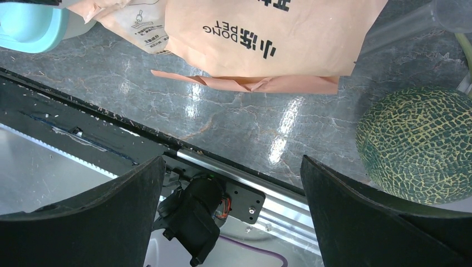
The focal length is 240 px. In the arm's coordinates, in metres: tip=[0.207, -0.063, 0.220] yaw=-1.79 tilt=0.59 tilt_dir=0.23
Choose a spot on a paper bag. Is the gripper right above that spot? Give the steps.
Paper bag: pixel (266, 39)
Going straight down, the gripper lands at: (275, 95)
Gap right in the picture: about 0.012 m, ignoring height (the point only appears left of the landing spot because of the viewpoint)
Gap up in the picture: about 0.072 m
Picture right, in the arm's axes = (cos(yaw), sin(yaw)) = (cos(-1.79), sin(-1.79)) = (-0.217, -0.976)
Picture up, in the arm's axes = (-sin(yaw), cos(yaw)) = (0.976, -0.217)
Move = gap right * picture right + gap up * picture up = 0.012 * (-0.217, -0.976) + 0.072 * (0.976, -0.217) = (0.068, -0.027) m
New position = tip + move = (0.207, -0.063) + (0.068, -0.027) = (0.275, -0.090) m
Length of the move = sqrt(0.068^2 + (-0.027)^2) = 0.073 m
Lined up (within 0.02 m)? 0.073 >= 0.02, so no
